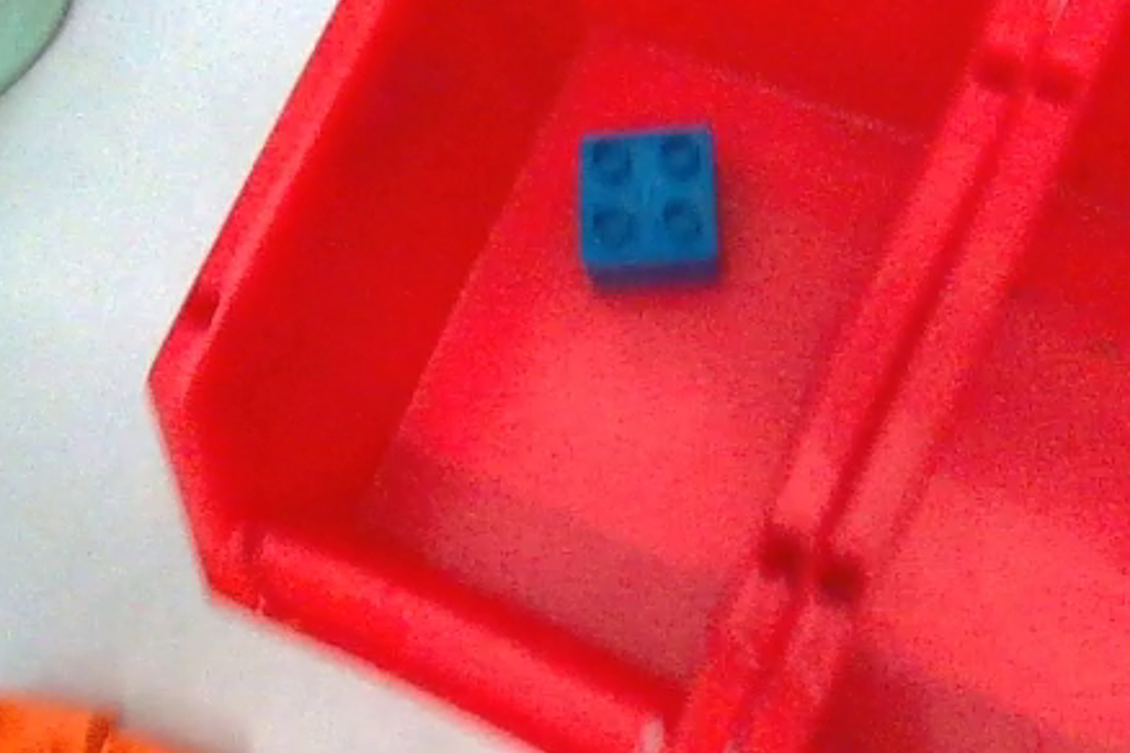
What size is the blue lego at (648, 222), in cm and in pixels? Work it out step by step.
Actual span ≈ 3.4 cm
Edge pixels: (643, 132), (652, 281)
Apparent span = √((652 - 643)² + (281 - 132)²) = 149 px
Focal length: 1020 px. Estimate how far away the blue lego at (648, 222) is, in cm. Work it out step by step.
Depth = focal length · actual span / apparent span = 1020 · 3.4 / 149 = 23.3 cm
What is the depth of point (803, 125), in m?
0.248
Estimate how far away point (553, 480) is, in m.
0.245
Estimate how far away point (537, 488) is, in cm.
24.5
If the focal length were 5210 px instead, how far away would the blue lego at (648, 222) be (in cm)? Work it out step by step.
Depth = focal length · actual span / apparent span = 5210 · 3.4 / 149 = 118.9 cm
